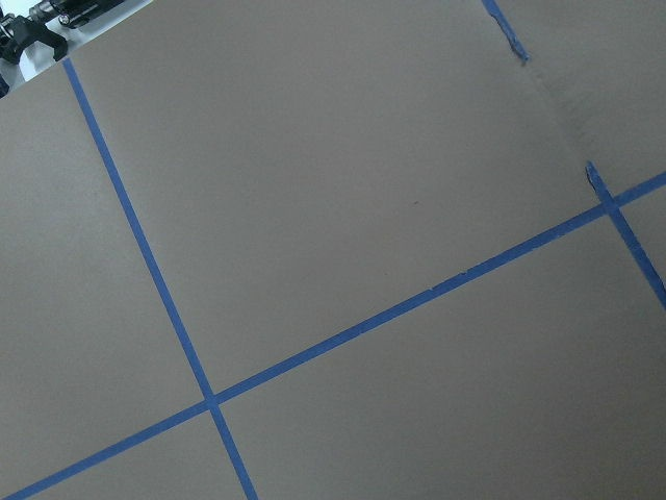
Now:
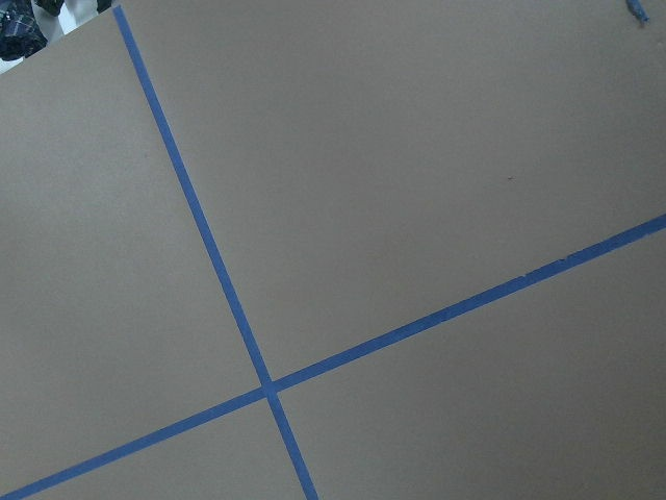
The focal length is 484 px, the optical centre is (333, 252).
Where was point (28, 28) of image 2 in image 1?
out of view
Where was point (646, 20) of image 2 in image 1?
[527, 59]
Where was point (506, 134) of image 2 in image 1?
[410, 164]
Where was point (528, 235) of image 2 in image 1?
[432, 253]
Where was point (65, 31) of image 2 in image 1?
[25, 78]
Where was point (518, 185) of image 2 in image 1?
[423, 209]
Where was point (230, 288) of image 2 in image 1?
[174, 310]
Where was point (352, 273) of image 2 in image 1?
[281, 293]
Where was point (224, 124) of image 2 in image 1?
[164, 162]
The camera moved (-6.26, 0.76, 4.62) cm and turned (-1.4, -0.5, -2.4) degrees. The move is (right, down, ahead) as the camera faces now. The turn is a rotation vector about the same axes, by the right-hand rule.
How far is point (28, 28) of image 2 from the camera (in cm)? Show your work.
Match in image 1: out of view, so can't triangulate
Estimated depth: about 57.1 cm
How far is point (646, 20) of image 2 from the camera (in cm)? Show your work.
Match in image 1: (527, 59)
Lens distortion: small
Without the rotation = (527, 59) rotated by (1.4, 0.5, 2.4) degrees = (542, 53)
Shift in x = 542 - 646 = -104 px
Pixels from centre = 542 - 333 = 209 px
Depth = (focal length * move right - pixels from centre * move ahead) / shift = (484 * (-6.26) - 209 * 4.62) / (-104) = (-3029.84 - 965.58) / (-104) = -3995.42 / (-104) = 38.4 cm
